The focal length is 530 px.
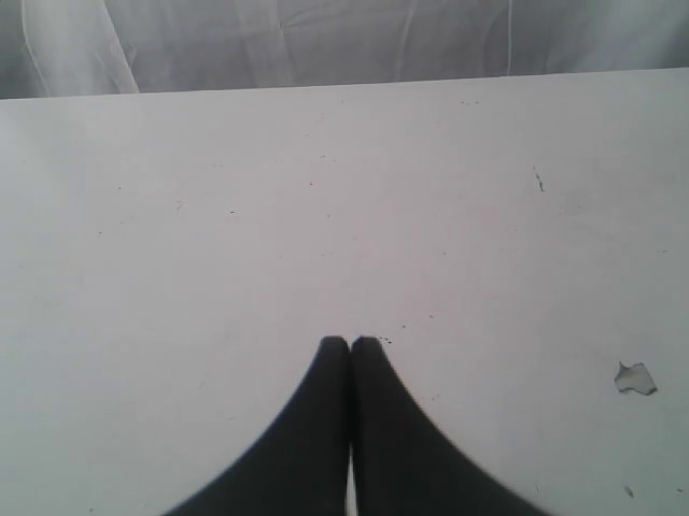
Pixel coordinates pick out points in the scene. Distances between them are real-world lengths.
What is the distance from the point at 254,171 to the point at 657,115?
1.372 ft

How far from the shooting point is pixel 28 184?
1.775 ft

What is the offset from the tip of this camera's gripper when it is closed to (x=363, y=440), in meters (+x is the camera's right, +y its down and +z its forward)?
(0.001, -0.001, -0.040)

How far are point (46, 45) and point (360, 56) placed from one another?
437 mm

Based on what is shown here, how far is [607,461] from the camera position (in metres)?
0.260

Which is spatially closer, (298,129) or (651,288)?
(651,288)

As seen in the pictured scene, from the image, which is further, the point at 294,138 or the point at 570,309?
the point at 294,138

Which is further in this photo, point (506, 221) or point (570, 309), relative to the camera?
point (506, 221)

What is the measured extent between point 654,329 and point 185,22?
0.670 metres

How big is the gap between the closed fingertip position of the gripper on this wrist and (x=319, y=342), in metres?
0.221

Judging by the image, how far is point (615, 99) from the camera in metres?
0.594

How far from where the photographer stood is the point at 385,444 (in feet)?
0.247

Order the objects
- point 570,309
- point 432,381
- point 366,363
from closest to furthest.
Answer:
point 366,363
point 432,381
point 570,309

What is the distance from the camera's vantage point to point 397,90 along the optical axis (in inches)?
26.30

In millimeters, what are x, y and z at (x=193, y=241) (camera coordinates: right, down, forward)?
(-123, 6, 437)

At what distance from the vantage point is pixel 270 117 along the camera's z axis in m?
0.628

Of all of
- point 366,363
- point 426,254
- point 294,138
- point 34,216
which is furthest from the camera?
point 294,138

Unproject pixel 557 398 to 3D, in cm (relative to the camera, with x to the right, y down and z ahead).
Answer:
(11.7, 9.0, 29.1)

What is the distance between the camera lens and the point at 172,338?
350mm

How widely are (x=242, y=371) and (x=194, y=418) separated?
39mm

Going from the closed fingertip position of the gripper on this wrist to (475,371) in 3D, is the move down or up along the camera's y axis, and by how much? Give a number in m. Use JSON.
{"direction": "down", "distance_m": 0.048}

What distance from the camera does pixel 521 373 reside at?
0.306 metres

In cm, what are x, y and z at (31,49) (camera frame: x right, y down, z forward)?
(-43.5, -25.8, 74.8)

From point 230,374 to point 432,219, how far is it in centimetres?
20.5

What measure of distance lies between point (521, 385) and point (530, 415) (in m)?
0.019

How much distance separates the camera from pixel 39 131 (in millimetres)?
648

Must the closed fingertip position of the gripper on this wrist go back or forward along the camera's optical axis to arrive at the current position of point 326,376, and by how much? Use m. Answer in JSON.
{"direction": "back", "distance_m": 0.024}
